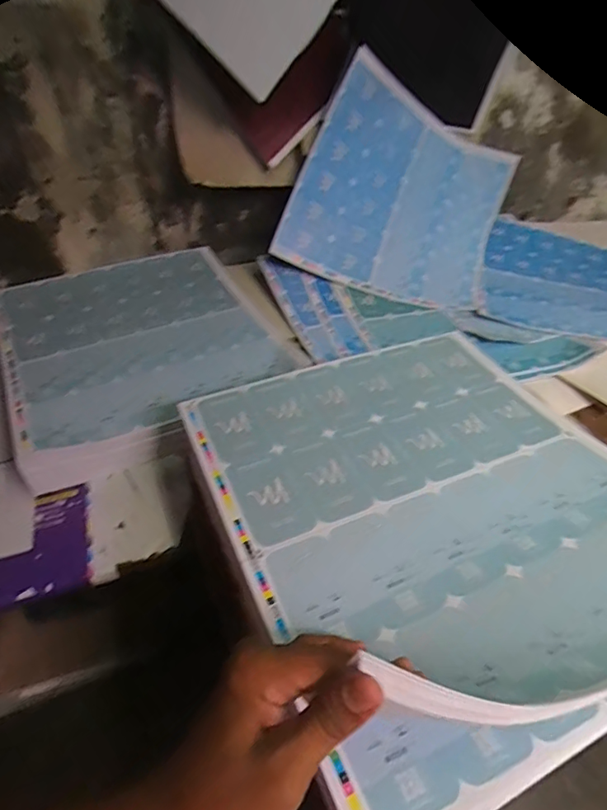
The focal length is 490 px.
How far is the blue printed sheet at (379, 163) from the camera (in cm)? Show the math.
Edge pixels: (369, 50), (283, 261)
Physical size ~ 41.3 cm
Size in pixels = sqrt((369 - 283)**2 + (261 - 50)**2) = 228 px
Depth = focal length * physical size / size in pixels = 490 * 41.3 / 228 = 88.8 cm
